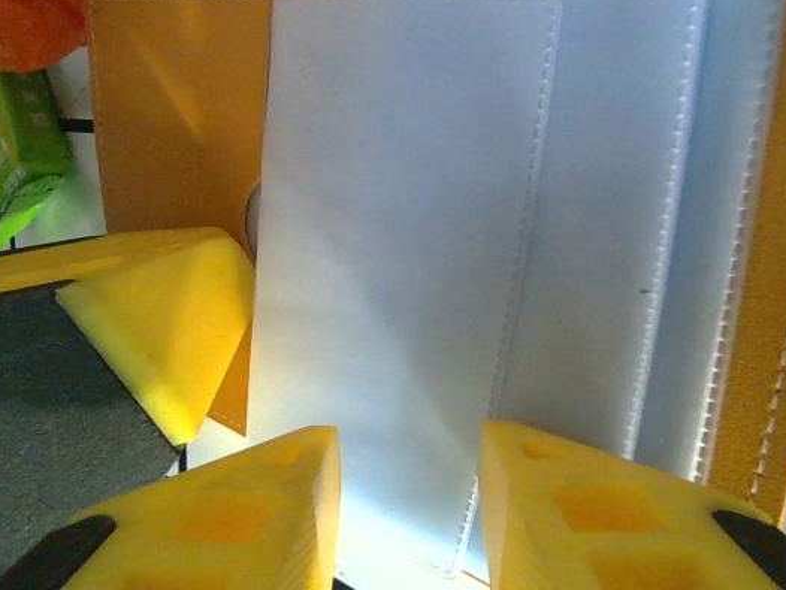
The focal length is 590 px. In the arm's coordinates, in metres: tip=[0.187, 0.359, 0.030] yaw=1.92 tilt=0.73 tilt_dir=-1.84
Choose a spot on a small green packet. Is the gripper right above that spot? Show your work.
Small green packet: at (3, 120)
Where the gripper would land: (438, 436)
Gap right in the picture ≈ -0.141 m
Gap up in the picture ≈ 0.066 m
Picture right, in the arm's axes = (cos(yaw), sin(yaw)) = (cos(1.92), sin(1.92)) = (-0.342, 0.940)
Picture up, in the arm's axes = (-sin(yaw), cos(yaw)) = (-0.940, -0.342)
Move = gap right · picture right + gap up · picture up = -0.141 · (-0.342, 0.940) + 0.066 · (-0.940, -0.342) = (-0.014, -0.155) m
Target = tip + move = (0.187, 0.359) + (-0.014, -0.155) = (0.173, 0.204) m
Length of the move = √((-0.014)² + (-0.155)²) = 0.156 m
Lined up (within 0.02 m)? 0.156 ≥ 0.02, so no
